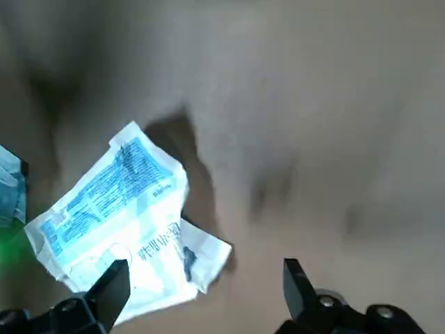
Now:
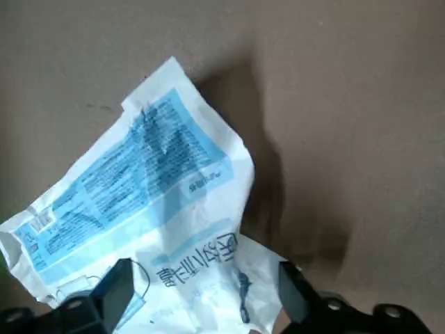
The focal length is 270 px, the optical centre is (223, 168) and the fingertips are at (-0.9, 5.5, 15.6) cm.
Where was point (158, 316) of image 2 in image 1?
[139, 283]
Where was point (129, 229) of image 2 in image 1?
[117, 222]
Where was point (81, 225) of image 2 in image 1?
[86, 220]
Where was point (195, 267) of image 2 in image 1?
[158, 246]
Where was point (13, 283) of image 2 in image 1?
[38, 266]
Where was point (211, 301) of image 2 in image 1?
[169, 269]
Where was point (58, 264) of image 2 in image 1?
[71, 249]
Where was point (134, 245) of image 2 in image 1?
[120, 232]
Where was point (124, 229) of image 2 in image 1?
[114, 222]
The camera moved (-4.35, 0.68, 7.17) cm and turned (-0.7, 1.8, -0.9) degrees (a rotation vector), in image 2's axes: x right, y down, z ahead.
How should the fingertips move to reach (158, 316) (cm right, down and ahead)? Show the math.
Match in image 1: (139, 283)
Lens distortion: small
With the camera's turn undone = (139, 283) rotated by (0.7, -1.8, 0.9) degrees = (128, 279)
Shift in y = 279 - 316 = -37 px
Pixels from centre = 279 - 168 = 111 px
Depth = (focal length × move down - pixels from centre × move ahead) / shift = (270 × 0.68 - 111 × 7.17) / (-37) = (183.6 - 795.87) / (-37) = -612.27 / (-37) = 16.5 cm
Right of the camera ≈ -4.0 cm
Down from the camera ≈ 9.2 cm
Offset = (right, down, depth) - fingertips = (-4.0, 9.2, 16.5) - (-0.9, 5.5, 15.6) = (-3.1, 3.7, 0.9) cm
Between the fingers? no
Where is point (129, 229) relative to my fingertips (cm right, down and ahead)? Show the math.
Match in image 1: (117, 222)
Lens distortion: small
With the camera's turn undone = (117, 222) rotated by (0.7, -1.8, 0.9) degrees = (107, 218)
Shift in x = 107 - 129 = -22 px
Pixels from centre = 107 - 223 = -116 px
Depth = (focal length × move right - pixels from centre × move ahead) / shift = (270 × (-4.35) - (-116) × 7.17) / (-22) = (-1174.5 - (-831.72)) / (-22) = -342.78 / (-22) = 15.6 cm
Right of the camera = (x - centre x) × depth / focal length = (129 - 223) × 15.6 / 270 = -5.4 cm
Down from the camera = (y - centre y) × depth / focal length = (229 - 168) × 15.6 / 270 = 3.5 cm
Offset = (right, down, depth) - fingertips = (-5.4, 3.5, 15.6) - (-0.9, 5.5, 15.6) = (-4.5, -2.0, 0.0) cm
Between the fingers? no
